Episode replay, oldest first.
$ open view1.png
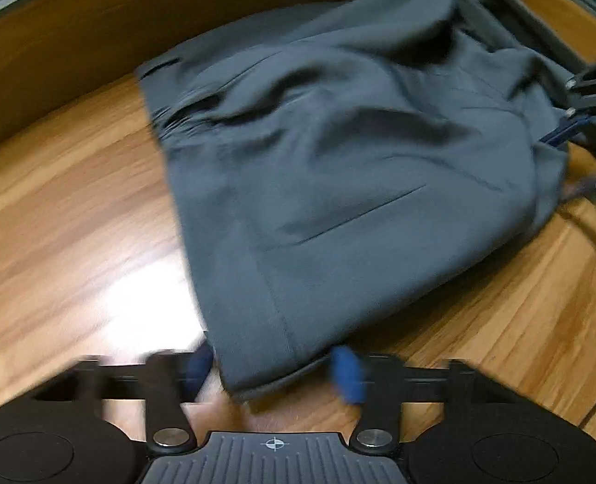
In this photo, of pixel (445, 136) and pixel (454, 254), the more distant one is pixel (445, 136).
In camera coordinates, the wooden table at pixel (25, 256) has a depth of 16.5 cm.
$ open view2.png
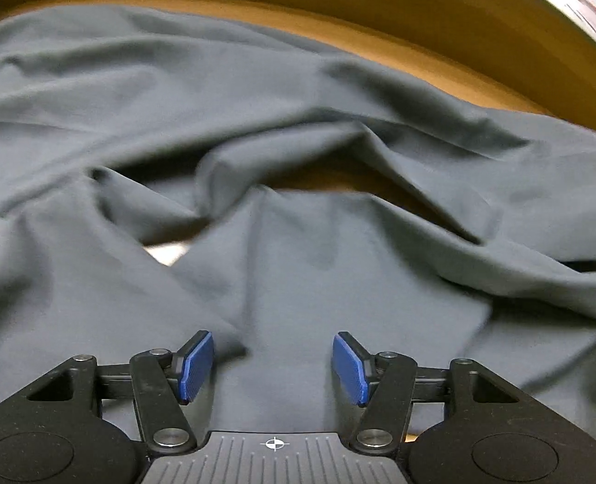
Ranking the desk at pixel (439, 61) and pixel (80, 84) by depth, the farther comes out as the desk at pixel (439, 61).
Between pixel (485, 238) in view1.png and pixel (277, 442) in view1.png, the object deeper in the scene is pixel (485, 238) in view1.png.
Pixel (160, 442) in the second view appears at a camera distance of 5.4 cm.
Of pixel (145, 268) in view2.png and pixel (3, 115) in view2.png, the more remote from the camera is pixel (3, 115) in view2.png.
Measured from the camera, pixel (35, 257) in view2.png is 12.9 cm away.
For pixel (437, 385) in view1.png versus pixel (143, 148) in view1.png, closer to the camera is pixel (437, 385) in view1.png.
